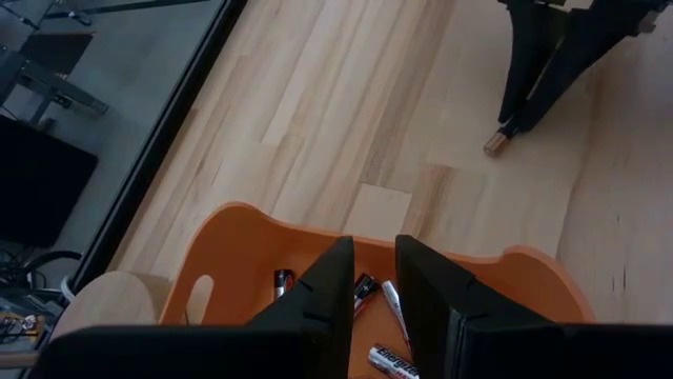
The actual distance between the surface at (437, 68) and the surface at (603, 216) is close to 16 centimeters.
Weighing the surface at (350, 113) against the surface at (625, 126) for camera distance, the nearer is the surface at (625, 126).
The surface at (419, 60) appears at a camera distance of 29 centimeters.
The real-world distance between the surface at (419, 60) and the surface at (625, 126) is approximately 15 centimeters.
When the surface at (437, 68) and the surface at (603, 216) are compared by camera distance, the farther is the surface at (437, 68).
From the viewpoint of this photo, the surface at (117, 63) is 250 centimeters away.
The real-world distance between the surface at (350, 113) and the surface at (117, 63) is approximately 290 centimeters.
